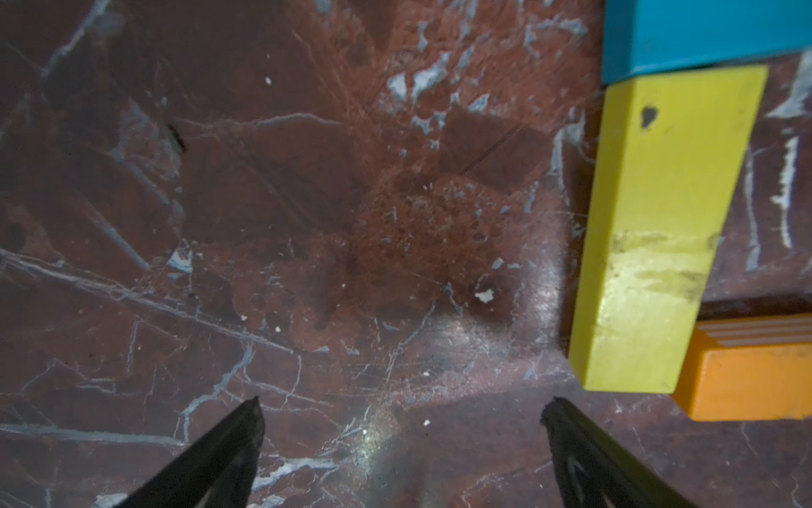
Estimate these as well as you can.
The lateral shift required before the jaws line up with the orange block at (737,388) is 4.2in to the right.
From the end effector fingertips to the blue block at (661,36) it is 4.6in.
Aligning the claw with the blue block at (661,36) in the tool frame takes 2.3in to the right and 3.9in up.
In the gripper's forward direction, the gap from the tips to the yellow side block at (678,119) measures 0.5in.
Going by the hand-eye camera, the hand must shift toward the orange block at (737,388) up.
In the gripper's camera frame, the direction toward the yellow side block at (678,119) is up.
